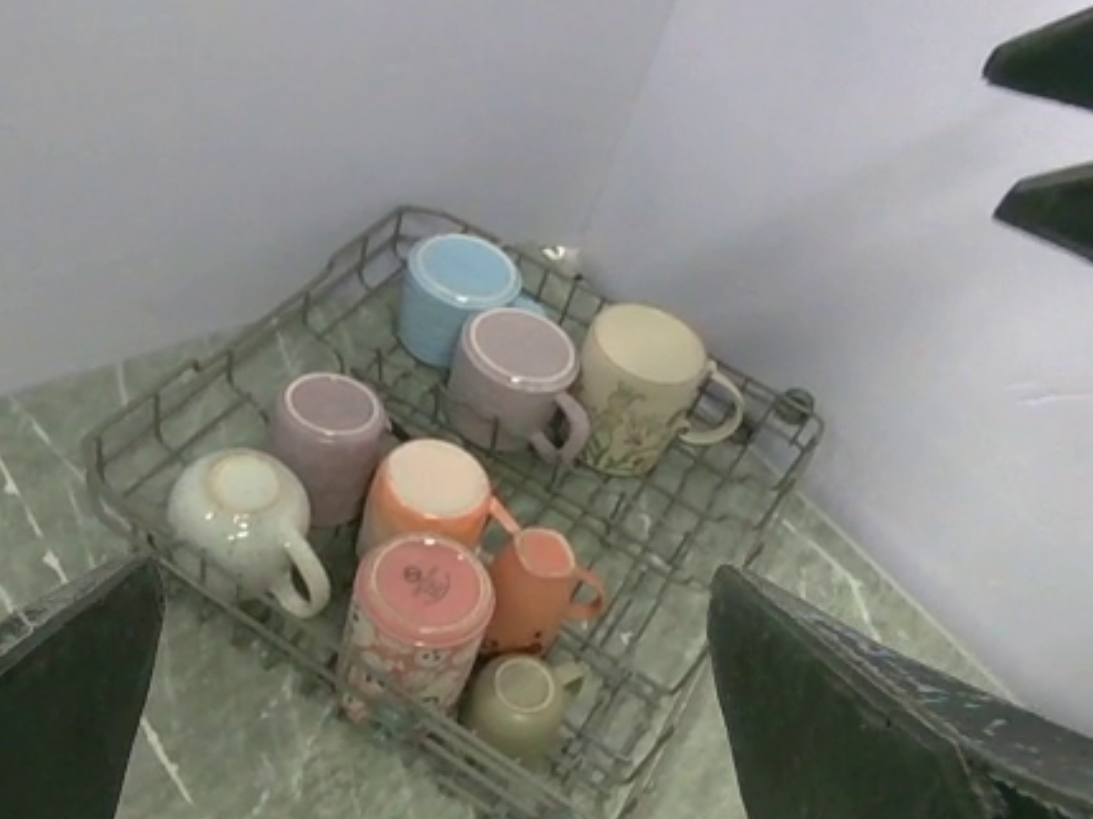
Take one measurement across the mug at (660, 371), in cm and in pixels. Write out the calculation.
Actual size ~ 12.3 cm
Endpoints: (660, 311), (660, 456)
Size in pixels = 456 - 311 = 145 px
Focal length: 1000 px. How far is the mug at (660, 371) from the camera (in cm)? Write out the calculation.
Depth = focal length * actual size / size in pixels = 1000 * 12.3 / 145 = 84.8 cm
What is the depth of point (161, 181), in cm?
74.1
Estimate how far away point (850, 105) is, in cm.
80.6
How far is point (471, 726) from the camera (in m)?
0.653
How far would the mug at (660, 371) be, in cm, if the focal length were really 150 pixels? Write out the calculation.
Depth = focal length * actual size / size in pixels = 150 * 12.3 / 145 = 12.7 cm
